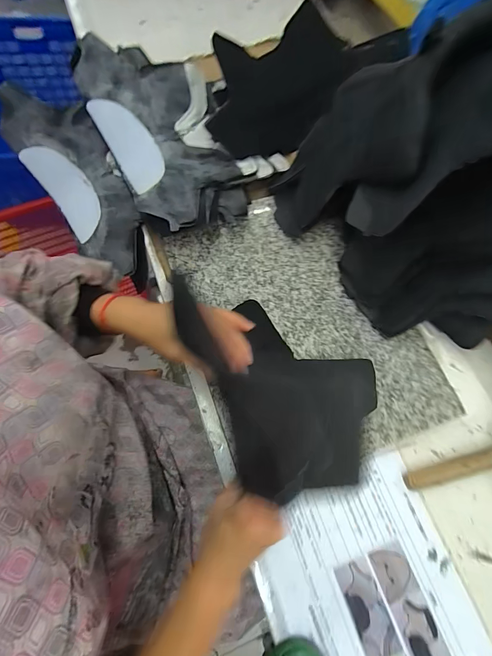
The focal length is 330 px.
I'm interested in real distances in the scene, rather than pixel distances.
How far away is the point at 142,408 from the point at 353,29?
103.0cm

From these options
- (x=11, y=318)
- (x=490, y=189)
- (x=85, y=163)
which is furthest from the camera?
(x=85, y=163)

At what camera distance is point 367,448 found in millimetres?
384

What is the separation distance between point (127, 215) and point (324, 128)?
31.9 centimetres

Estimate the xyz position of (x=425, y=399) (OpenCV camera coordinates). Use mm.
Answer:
(228, 91, 419)

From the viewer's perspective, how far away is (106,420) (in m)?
0.318

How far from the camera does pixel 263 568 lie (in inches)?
14.35

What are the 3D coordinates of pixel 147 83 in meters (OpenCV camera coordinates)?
(-0.154, -0.382, 0.515)

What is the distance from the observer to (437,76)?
31.0 centimetres

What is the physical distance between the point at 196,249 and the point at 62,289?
191 millimetres

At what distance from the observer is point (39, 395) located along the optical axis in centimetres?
24.8

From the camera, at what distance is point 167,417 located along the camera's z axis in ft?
1.619

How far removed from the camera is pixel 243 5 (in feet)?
2.535

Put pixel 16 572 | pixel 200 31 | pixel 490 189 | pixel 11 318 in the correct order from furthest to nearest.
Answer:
1. pixel 200 31
2. pixel 490 189
3. pixel 11 318
4. pixel 16 572

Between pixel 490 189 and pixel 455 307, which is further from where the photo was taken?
pixel 455 307

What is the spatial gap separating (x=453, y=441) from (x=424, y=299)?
0.187 metres

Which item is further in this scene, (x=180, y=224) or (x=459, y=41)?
(x=180, y=224)

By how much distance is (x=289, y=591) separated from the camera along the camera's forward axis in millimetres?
355

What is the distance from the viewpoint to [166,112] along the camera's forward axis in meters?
0.523

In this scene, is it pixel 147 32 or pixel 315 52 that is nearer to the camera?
pixel 315 52

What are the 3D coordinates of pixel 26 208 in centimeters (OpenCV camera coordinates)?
(-71.9, -39.3, 108.2)

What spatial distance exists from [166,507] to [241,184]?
1.504 feet

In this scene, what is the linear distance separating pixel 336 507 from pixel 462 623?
0.547ft
